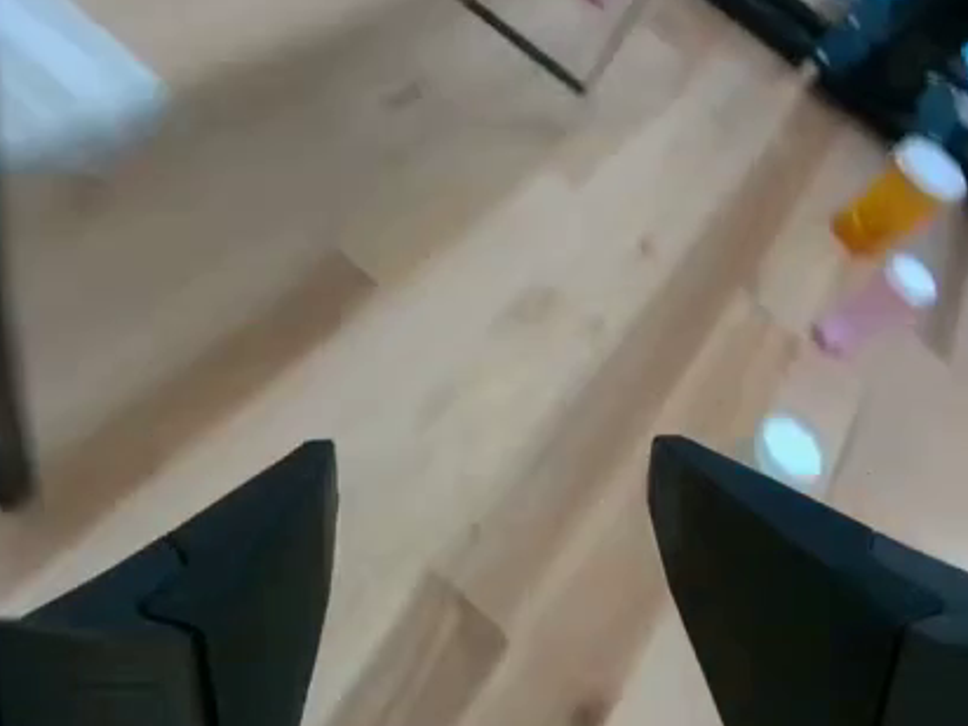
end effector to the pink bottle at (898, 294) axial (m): 0.28
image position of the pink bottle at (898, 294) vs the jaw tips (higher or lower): higher
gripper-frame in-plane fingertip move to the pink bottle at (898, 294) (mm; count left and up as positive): [-235, -56]
